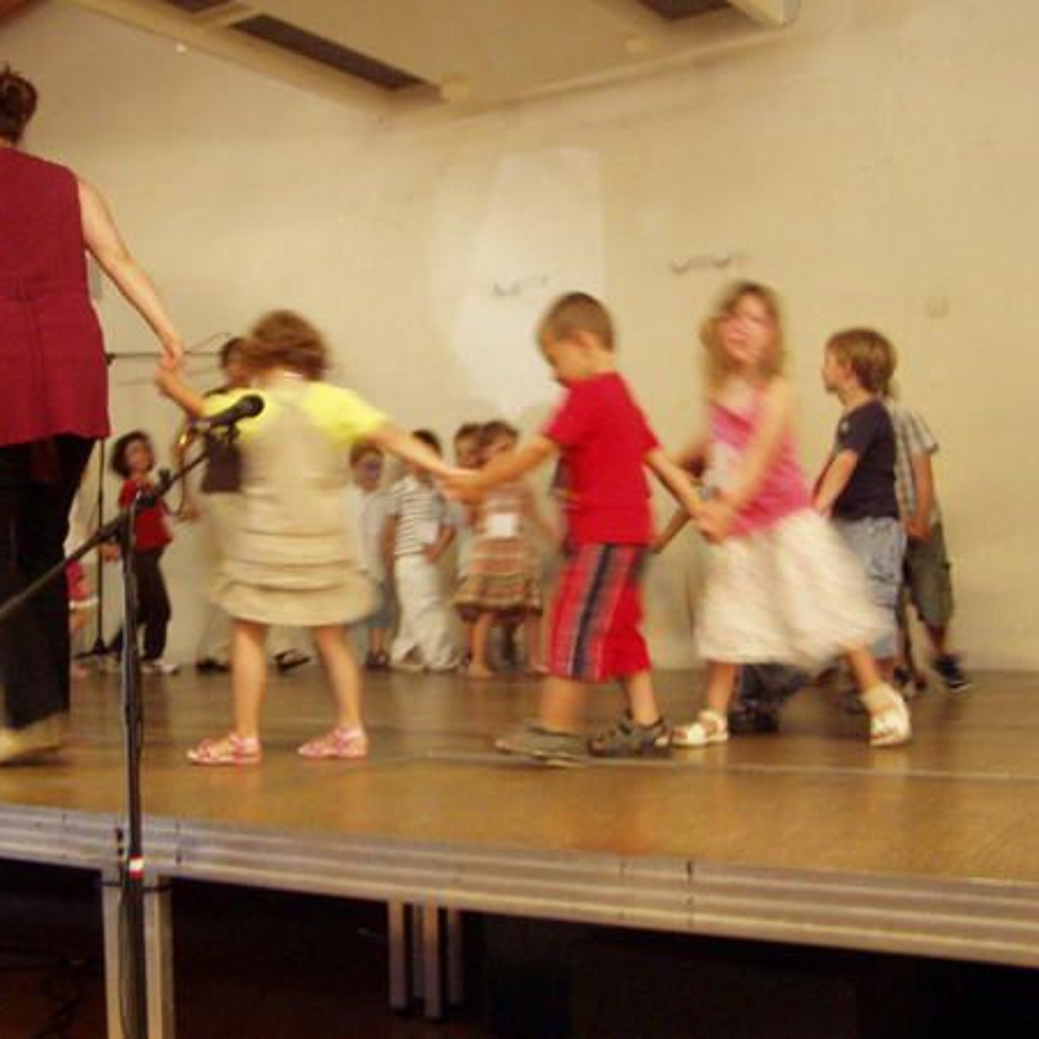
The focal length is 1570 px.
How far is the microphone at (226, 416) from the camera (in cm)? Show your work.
Opposite edges: (196, 431), (263, 399)
True size parallel to the image plane ≈ 13.4 cm
Size in pixels = √((263 − 196)² + (431 − 399)²) = 74 px
Distance from the camera = focal length × true size / size in pixels = 1570 × 13.4 / 74 = 284.3 cm
